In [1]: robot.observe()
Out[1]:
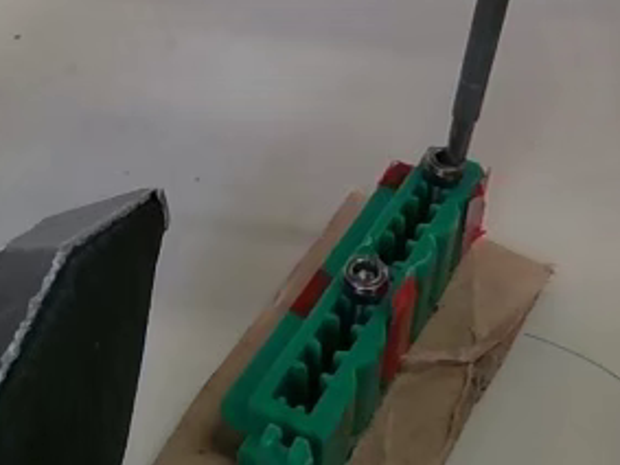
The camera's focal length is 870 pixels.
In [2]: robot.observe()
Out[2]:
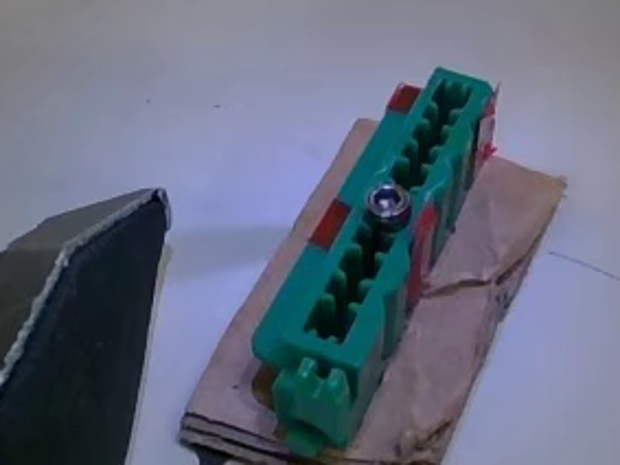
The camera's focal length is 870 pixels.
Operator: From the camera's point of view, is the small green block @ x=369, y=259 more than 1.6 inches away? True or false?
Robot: true
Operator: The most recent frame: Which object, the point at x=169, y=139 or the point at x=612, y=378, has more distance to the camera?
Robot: point at x=169, y=139
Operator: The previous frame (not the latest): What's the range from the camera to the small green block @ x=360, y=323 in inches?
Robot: 3.8
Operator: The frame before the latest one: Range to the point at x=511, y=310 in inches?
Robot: 4.3
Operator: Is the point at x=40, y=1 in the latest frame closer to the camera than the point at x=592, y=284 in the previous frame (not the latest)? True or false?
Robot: false
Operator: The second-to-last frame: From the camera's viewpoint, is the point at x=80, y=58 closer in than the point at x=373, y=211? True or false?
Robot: false
